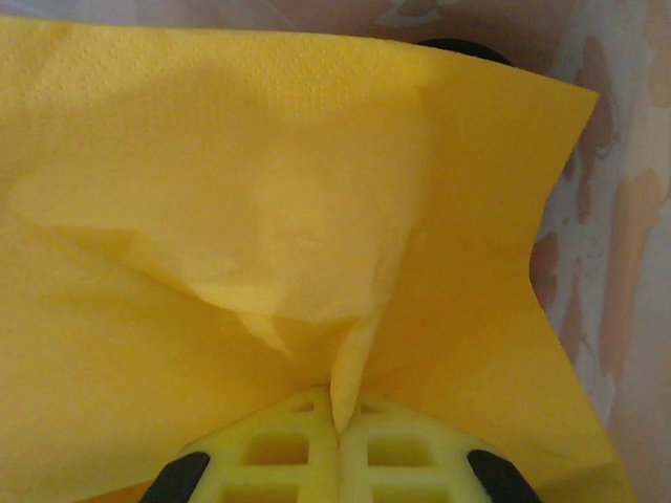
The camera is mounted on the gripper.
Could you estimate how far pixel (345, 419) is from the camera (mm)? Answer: around 73 millimeters
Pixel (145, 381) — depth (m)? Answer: around 0.095 meters
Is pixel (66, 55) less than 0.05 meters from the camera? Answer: no
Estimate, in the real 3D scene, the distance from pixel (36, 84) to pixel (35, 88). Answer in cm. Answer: around 0.1 centimeters
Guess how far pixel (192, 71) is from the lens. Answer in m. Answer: around 0.093 meters
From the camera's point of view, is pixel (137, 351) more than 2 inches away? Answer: yes
